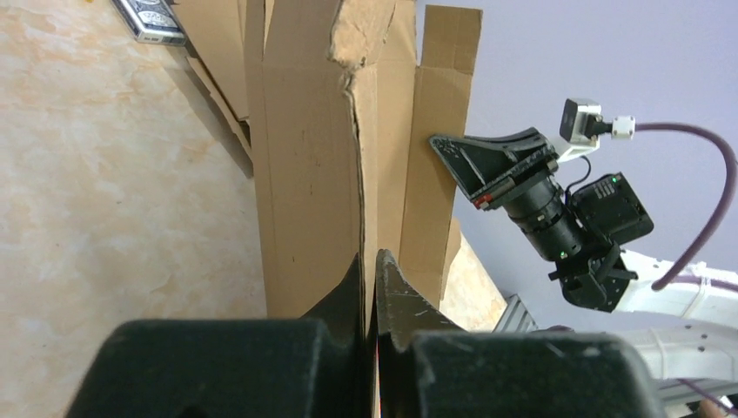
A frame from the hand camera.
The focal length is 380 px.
1. Less than 0.1 m from the camera: is that where the spot at [43, 380] is?
No
2. How far into the scene is the spot at [197, 143], counting from the camera? [metres] Use a full sentence.
The camera sees the spot at [197, 143] at a depth of 0.455 m.
3. In this image, which is closer: the spot at [203, 139] or the spot at [203, 229]? Use a full sentence.
Of the spot at [203, 139] and the spot at [203, 229], the shallower in depth is the spot at [203, 229].
4. Which is more close to camera, the spot at [640, 227] or the spot at [501, 39]? Use a full sentence.
Depth-wise, of the spot at [640, 227] and the spot at [501, 39], the nearer is the spot at [640, 227].
5. Quick one: depth of the spot at [200, 273]? [metres] Answer in a sentence.
The distance between the camera and the spot at [200, 273] comes out to 0.374 m.
